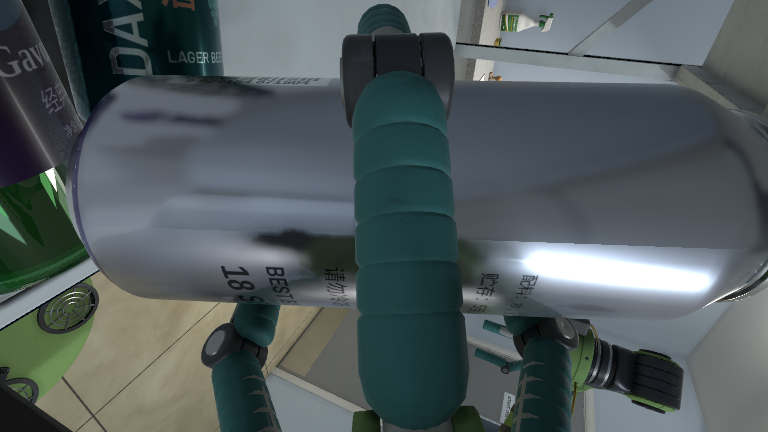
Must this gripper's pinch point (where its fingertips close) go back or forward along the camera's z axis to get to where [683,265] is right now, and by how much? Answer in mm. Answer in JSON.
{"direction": "back", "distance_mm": 56}

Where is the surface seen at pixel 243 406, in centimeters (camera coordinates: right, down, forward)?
(-3.6, 4.9, 9.3)

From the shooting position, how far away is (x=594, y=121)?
0.251 ft

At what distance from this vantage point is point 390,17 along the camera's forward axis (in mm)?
82

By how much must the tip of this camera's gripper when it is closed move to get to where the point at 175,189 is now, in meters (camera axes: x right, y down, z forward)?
(-0.045, 0.005, -0.054)

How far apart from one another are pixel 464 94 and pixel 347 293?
0.178ft

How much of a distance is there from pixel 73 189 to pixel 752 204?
14.2cm

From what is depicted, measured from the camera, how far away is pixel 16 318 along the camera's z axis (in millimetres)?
181

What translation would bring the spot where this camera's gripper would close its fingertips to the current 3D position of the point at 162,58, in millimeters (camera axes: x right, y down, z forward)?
(-95, -57, 22)

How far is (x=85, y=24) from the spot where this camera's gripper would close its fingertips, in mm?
135

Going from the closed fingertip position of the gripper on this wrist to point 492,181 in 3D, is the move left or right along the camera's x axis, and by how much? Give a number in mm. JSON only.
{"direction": "right", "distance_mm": 22}

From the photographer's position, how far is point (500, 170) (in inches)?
2.89

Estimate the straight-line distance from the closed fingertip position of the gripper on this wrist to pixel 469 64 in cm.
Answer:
175.7

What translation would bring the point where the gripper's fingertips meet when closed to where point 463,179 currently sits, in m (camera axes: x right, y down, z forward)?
(0.016, 0.003, -0.057)

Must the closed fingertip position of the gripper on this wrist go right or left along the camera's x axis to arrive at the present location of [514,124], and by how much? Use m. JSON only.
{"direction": "right", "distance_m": 0.028}

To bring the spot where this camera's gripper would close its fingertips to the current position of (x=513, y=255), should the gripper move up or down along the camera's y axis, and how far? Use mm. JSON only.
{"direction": "down", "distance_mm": 19}

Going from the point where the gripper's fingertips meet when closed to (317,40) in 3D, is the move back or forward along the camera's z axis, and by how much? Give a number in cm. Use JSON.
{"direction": "forward", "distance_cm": 21.8}

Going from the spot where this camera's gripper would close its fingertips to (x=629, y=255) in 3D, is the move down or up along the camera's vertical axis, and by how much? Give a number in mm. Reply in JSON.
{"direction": "down", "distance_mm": 19}

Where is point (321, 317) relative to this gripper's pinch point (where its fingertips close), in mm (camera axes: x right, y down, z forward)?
(-505, 829, 2758)
